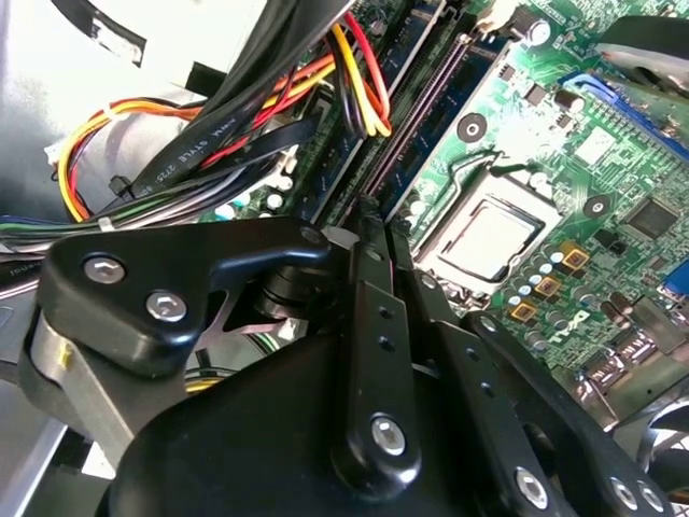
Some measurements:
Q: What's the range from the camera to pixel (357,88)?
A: Around 0.095 m.
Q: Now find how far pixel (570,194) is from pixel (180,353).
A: Around 0.179 m.
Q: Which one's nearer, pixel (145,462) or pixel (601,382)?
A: Pixel (145,462).
